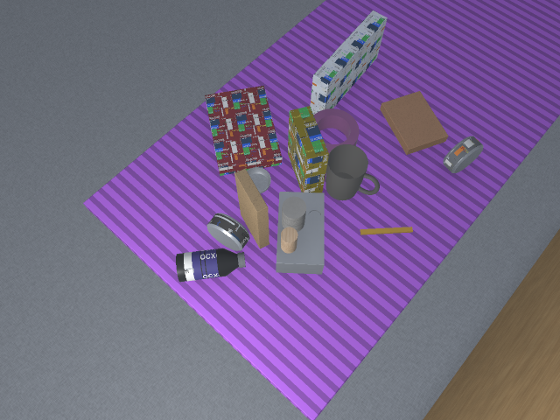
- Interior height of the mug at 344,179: 10.3 cm
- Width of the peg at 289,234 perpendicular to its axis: 3.1 cm
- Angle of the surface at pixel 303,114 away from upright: 90°
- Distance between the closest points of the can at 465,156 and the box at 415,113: 4.2 cm
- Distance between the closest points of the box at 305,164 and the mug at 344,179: 0.5 cm
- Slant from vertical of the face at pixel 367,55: 0°
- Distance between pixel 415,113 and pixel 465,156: 17.3 cm
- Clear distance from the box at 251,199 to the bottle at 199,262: 3.5 cm
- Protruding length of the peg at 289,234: 5.5 cm
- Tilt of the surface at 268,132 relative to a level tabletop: 0°
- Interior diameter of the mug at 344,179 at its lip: 7.9 cm
